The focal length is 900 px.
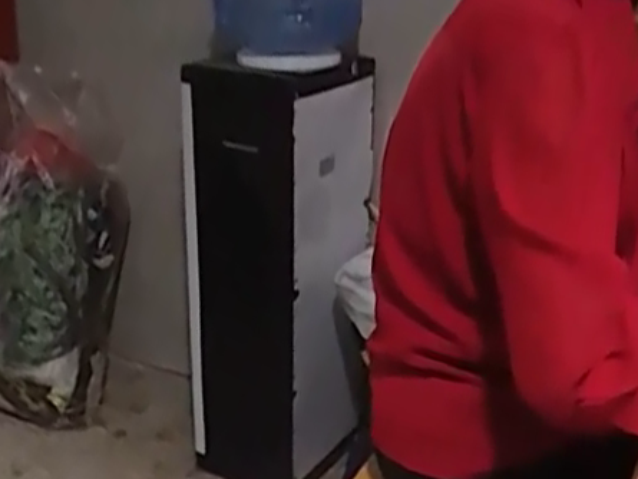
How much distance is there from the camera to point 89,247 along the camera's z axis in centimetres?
177.1

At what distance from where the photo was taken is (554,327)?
681 mm

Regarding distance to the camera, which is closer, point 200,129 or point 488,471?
point 488,471

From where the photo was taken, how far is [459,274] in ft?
2.543

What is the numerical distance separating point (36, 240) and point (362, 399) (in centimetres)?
69.1

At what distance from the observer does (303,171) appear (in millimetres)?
1437

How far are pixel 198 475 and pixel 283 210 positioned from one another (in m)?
0.669

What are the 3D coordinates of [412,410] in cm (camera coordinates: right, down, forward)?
(9.2, 16.9, 88.0)

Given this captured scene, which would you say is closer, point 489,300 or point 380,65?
point 489,300

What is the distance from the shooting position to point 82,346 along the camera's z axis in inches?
70.47

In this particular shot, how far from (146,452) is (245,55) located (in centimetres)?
86.4

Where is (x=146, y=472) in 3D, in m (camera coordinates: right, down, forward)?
(-0.327, 0.444, 1.720)

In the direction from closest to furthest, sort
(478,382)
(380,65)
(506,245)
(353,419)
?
(506,245) < (478,382) < (380,65) < (353,419)

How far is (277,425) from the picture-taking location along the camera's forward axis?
1491 millimetres

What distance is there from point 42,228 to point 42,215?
0.028 m

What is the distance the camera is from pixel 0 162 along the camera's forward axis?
69.66 inches

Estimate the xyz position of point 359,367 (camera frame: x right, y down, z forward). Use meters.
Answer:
(0.073, 0.232, 1.618)

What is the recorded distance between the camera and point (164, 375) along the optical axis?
1.934m

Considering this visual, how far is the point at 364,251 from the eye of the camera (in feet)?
5.080

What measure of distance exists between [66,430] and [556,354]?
1400 mm

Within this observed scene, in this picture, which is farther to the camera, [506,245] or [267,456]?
[267,456]

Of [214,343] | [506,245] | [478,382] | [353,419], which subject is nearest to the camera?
[506,245]

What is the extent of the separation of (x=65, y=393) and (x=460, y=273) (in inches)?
49.03
